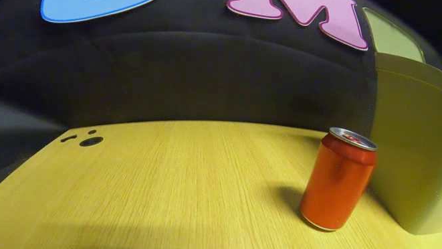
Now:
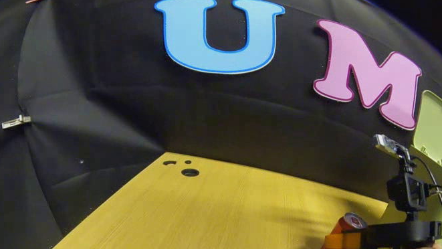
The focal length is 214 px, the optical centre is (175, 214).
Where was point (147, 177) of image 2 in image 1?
[39, 158]
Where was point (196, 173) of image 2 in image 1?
[100, 140]
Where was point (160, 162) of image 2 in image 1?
[58, 140]
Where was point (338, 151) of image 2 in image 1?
[283, 78]
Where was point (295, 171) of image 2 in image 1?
[232, 113]
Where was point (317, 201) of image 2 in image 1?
[271, 142]
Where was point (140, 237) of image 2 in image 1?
[6, 243]
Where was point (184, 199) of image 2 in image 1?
[77, 174]
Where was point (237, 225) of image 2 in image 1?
[155, 192]
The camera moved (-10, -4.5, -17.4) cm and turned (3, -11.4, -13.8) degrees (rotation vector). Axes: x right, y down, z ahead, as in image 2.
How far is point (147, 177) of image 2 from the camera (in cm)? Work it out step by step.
Match in image 1: (39, 158)
Lens distortion: too large to triangulate
Depth ≈ 63.5 cm
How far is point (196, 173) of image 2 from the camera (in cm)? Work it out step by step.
Match in image 1: (100, 140)
Lens distortion: too large to triangulate
Depth ≈ 66.5 cm
